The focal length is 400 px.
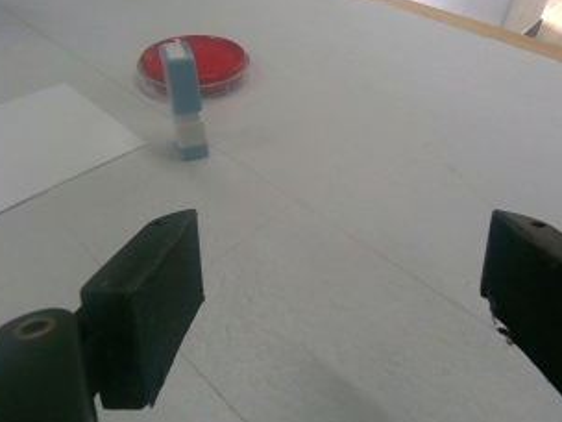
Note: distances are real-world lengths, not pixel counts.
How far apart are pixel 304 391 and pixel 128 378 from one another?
0.296 ft

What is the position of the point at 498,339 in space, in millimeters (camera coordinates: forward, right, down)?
(157, 88, 52)

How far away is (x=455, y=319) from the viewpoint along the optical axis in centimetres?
16.3

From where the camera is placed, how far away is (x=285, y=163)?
0.235m

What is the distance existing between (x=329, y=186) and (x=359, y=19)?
0.256 metres

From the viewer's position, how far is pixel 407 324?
0.161 meters

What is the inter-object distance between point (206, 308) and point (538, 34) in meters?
2.380

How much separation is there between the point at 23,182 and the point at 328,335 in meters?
0.181

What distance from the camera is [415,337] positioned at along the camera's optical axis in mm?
157

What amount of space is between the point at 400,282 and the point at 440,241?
35 millimetres

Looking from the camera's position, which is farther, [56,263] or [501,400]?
[56,263]

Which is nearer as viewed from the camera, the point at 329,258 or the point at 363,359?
the point at 363,359

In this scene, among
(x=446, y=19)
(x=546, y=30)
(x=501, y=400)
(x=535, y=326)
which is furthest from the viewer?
(x=546, y=30)

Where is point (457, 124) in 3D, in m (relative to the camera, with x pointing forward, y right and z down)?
(0.266, 0.120, -0.059)

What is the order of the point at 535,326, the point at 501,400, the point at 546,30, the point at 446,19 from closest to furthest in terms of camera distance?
1. the point at 535,326
2. the point at 501,400
3. the point at 446,19
4. the point at 546,30

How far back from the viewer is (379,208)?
0.686ft

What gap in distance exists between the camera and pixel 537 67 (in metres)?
0.329

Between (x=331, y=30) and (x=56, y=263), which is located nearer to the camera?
(x=56, y=263)

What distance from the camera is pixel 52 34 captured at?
0.359m

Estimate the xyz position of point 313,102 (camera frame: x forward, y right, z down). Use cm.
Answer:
(28.3, 2.3, -7.6)

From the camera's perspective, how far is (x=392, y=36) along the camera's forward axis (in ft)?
1.213

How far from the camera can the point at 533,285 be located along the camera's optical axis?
0.251ft

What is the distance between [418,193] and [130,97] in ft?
0.675
